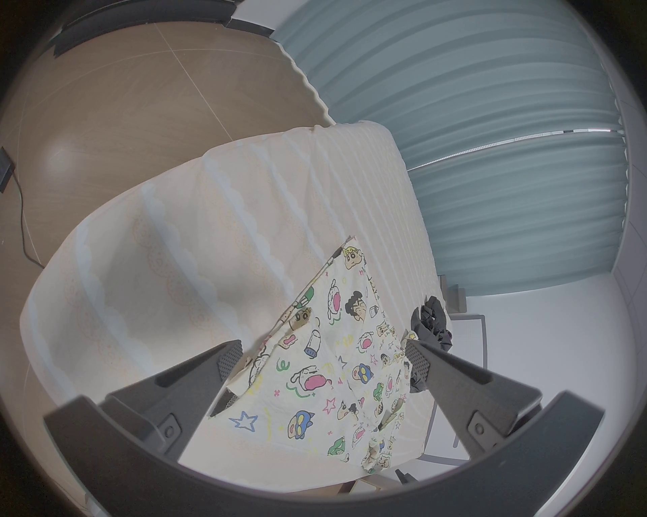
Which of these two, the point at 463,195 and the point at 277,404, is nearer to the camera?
the point at 277,404

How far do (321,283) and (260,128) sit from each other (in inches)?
35.08

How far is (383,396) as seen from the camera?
0.363 meters

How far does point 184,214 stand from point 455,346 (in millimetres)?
2149

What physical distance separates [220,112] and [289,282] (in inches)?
33.80

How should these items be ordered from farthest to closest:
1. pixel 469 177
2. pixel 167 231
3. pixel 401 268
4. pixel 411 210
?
pixel 469 177, pixel 411 210, pixel 401 268, pixel 167 231

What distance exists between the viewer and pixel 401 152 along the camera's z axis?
3.843 feet

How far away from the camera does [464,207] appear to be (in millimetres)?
1188

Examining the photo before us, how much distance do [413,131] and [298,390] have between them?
5.113 feet

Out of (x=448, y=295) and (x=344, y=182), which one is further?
(x=448, y=295)

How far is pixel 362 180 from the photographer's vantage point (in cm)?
42.9

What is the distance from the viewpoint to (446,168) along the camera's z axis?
1.082m

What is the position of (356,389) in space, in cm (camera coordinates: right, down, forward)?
(6.2, 23.8, 26.9)

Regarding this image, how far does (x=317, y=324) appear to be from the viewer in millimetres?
228

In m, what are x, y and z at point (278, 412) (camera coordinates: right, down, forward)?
(-0.046, 0.162, 0.145)

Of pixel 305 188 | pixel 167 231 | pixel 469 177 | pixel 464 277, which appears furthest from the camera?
pixel 464 277

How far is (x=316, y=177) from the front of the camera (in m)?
0.284

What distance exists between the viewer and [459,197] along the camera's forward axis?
116.1 cm

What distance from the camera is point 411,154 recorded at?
1.144 m

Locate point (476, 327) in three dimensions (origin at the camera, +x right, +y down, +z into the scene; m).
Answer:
(1.576, 0.708, 1.360)

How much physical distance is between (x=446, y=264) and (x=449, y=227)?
0.478 metres

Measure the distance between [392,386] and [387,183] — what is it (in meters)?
0.661
